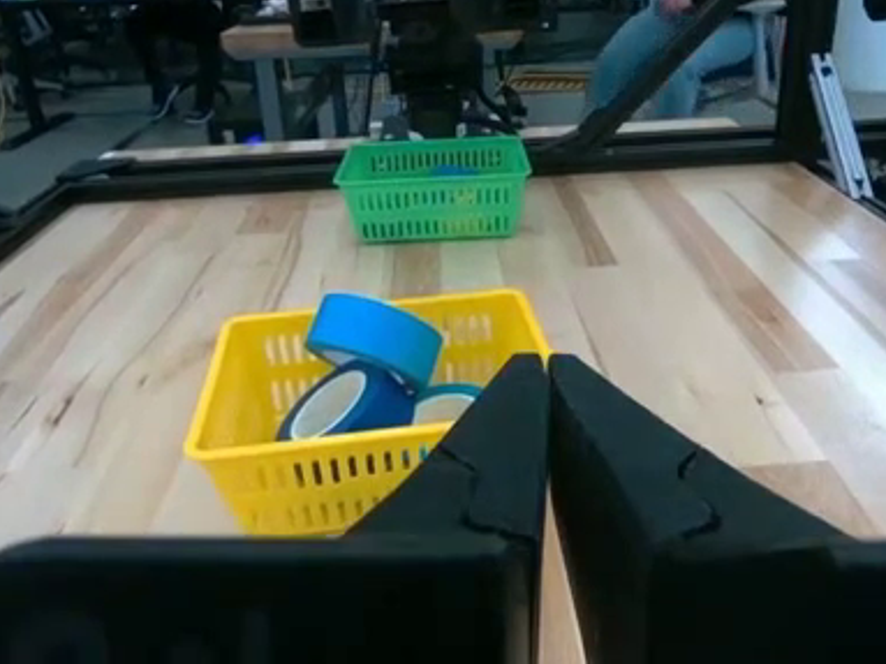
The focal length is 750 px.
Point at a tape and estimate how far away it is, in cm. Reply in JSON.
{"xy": [364, 329], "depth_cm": 32.9}
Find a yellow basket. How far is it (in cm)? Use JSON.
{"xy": [297, 487], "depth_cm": 29.4}
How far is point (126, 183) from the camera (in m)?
0.735
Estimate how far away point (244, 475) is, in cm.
28.5
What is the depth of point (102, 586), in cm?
3.5
